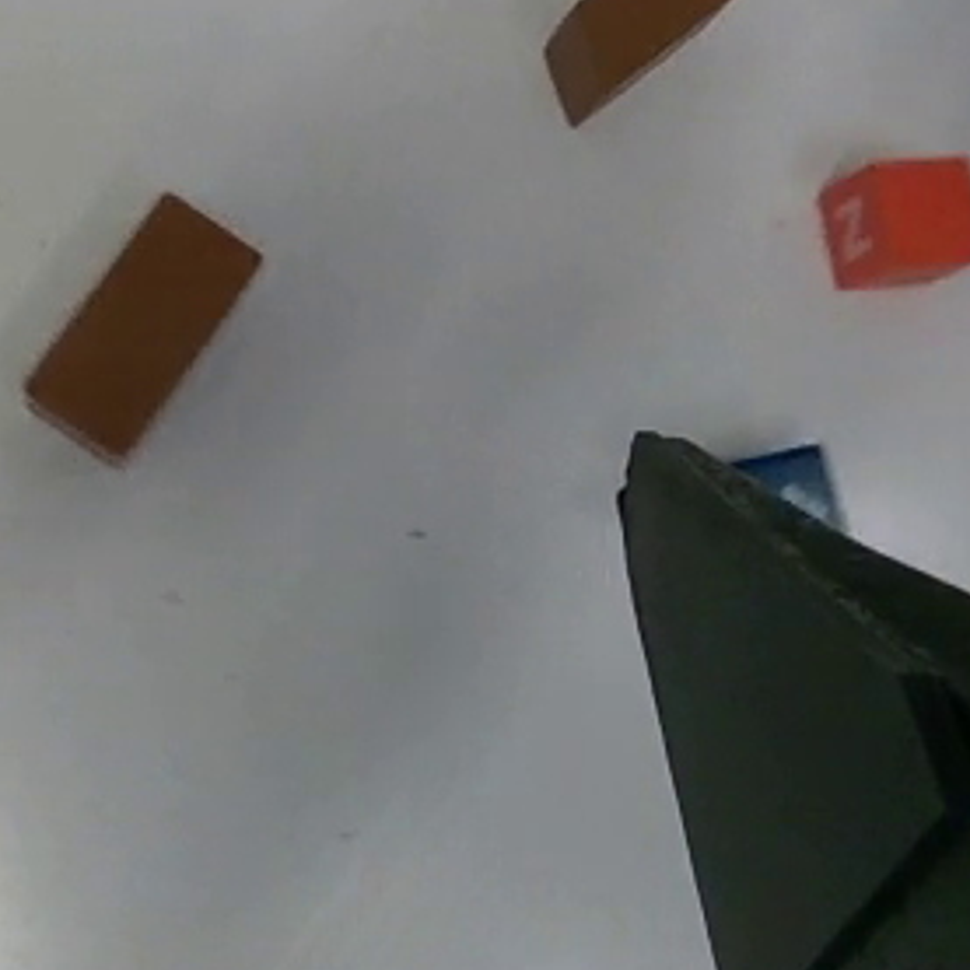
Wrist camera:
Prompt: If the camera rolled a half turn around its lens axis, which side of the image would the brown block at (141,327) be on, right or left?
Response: Right.

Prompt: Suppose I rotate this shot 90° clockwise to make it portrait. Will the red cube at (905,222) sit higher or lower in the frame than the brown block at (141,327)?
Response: Lower.

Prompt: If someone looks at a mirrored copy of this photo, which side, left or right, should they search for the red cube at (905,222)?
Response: Left.

